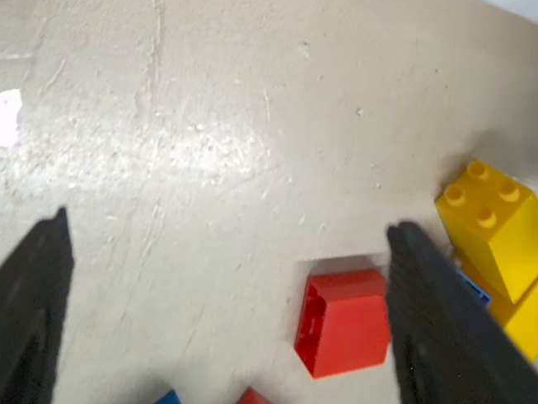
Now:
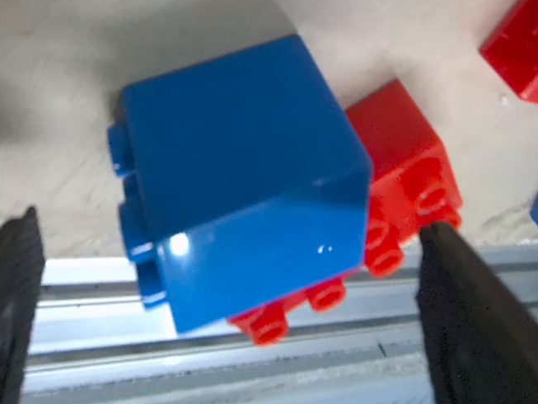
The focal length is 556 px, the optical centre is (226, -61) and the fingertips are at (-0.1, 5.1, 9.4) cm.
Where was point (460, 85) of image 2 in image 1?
[295, 372]
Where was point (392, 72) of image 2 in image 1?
[244, 384]
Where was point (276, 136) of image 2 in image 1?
out of view
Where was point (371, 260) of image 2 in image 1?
out of view
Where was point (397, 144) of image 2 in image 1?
out of view
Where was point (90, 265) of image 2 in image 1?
out of view
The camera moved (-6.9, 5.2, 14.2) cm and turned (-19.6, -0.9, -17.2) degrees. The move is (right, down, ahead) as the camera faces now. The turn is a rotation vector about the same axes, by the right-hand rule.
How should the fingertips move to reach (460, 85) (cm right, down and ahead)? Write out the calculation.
Match in image 1: (295, 372)
Lens distortion: small
Without the rotation = (295, 372) rotated by (19.6, 0.9, 17.2) degrees = (208, 127)
Shift in x = 208 - 460 = -252 px
Pixels from centre = 208 - 226 = -18 px
Depth = (focal length * move right - pixels from centre * move ahead) / shift = (556 * (-6.9) - (-18) * 14.2) / (-252) = (-3836.4 - (-255.6)) / (-252) = -3580.8 / (-252) = 14.2 cm
Right of the camera ~ 6.0 cm
Down from the camera ~ 3.5 cm
Offset = (right, down, depth) - fingertips = (6.0, 3.5, 14.2) - (-0.1, 5.1, 9.4) = (6.1, -1.6, 4.8) cm
Would closing now pinch that exact spot? no
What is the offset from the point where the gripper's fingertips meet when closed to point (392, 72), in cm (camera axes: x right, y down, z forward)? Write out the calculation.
Match in image 1: (244, 384)
Lens distortion: small
Without the rotation = (244, 384) rotated by (19.6, 0.9, 17.2) degrees = (165, 123)
Shift in x = 165 - 392 = -227 px
Pixels from centre = 165 - 226 = -61 px
Depth = (focal length * move right - pixels from centre * move ahead) / shift = (556 * (-6.9) - (-61) * 14.2) / (-227) = (-3836.4 - (-866.2)) / (-227) = -2970.2 / (-227) = 13.1 cm
Right of the camera ~ 3.9 cm
Down from the camera ~ 2.9 cm
Offset = (right, down, depth) - fingertips = (3.9, 2.9, 13.1) - (-0.1, 5.1, 9.4) = (4.0, -2.2, 3.7) cm
Would closing now pinch that exact spot? no
